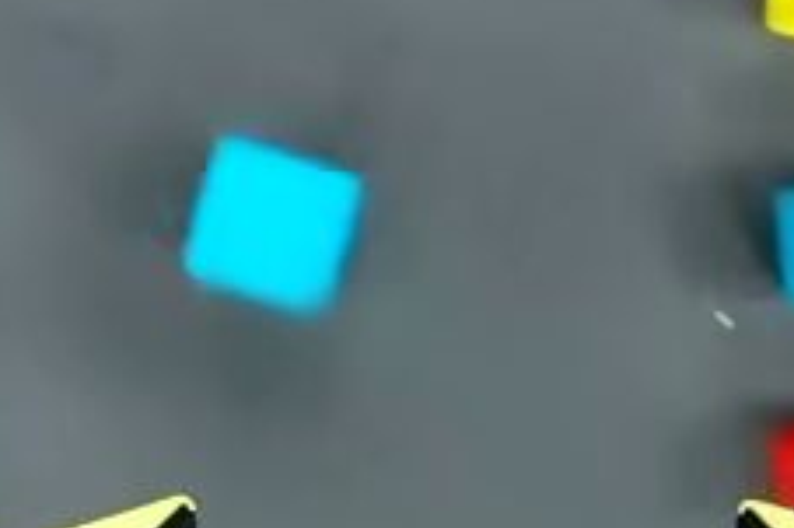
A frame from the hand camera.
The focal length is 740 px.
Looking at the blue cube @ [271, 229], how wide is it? 3.5 cm
